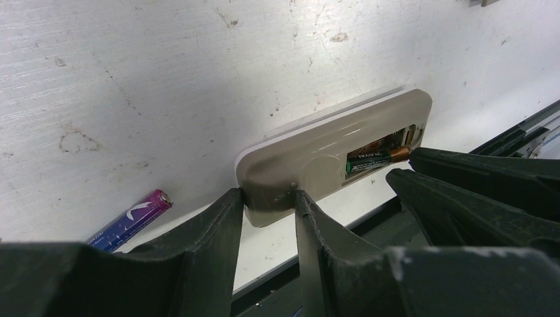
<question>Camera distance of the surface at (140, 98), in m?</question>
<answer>0.108 metres</answer>
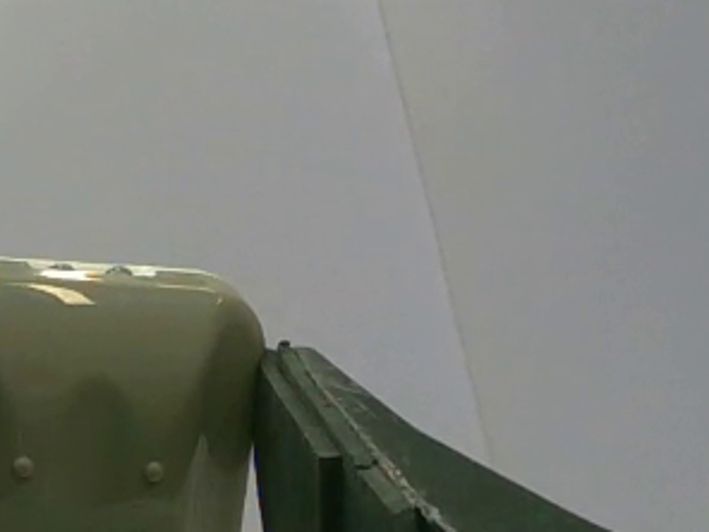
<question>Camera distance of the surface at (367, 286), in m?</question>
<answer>0.858 metres</answer>
